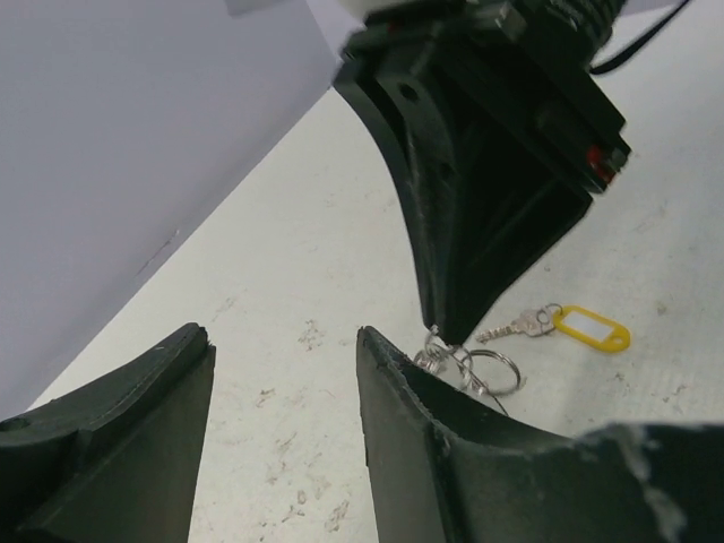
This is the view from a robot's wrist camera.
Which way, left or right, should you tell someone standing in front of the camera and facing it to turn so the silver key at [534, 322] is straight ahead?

left

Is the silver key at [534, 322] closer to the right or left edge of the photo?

right

